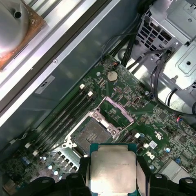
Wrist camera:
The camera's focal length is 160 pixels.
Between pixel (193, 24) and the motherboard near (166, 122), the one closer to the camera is pixel (193, 24).
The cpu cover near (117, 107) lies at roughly 31.1 cm from the camera.
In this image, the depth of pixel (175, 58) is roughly 23.2 cm.
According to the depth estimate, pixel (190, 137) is 29.8 cm from the camera.
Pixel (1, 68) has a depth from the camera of 34.2 cm.
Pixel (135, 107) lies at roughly 31.0 cm from the camera.
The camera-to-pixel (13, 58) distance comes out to 34.8 cm.
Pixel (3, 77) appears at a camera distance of 34.5 cm.
